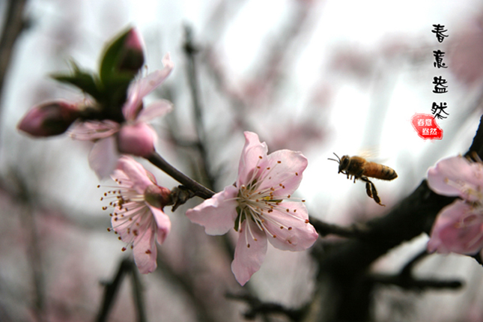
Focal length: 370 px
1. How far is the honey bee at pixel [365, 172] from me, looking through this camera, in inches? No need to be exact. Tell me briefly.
Along the camera's viewing axis, the honey bee at pixel [365, 172] is 3 inches out.
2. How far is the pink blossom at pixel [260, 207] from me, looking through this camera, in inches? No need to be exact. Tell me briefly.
Along the camera's viewing axis, the pink blossom at pixel [260, 207] is 4 inches out.
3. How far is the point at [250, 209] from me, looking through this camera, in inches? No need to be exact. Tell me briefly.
Along the camera's viewing axis, the point at [250, 209] is 4 inches out.
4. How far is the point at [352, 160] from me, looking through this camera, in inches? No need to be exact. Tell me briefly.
Along the camera's viewing axis, the point at [352, 160] is 3 inches out.
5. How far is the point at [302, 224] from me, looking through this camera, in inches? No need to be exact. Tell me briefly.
Along the camera's viewing axis, the point at [302, 224] is 3 inches out.
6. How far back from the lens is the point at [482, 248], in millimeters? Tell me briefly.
The z-distance from the camera to the point at [482, 248] is 66 millimeters.
